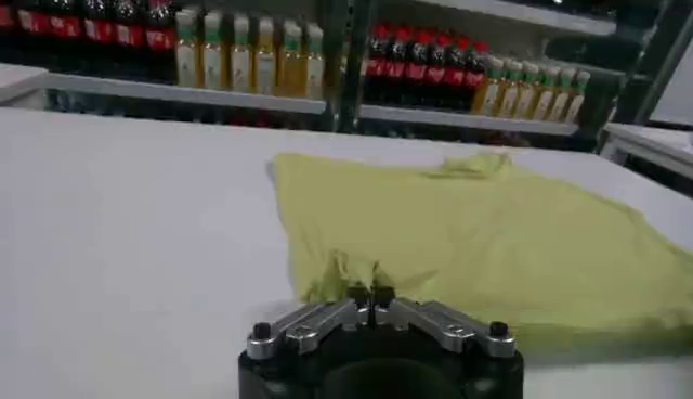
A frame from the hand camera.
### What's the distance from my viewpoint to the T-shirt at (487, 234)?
16.2 in

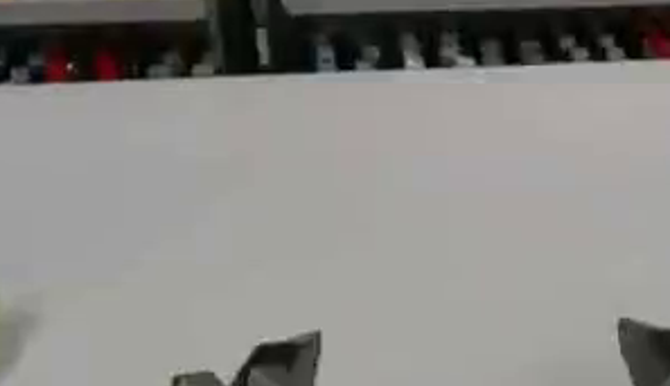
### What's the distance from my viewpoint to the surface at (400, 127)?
22.7 in

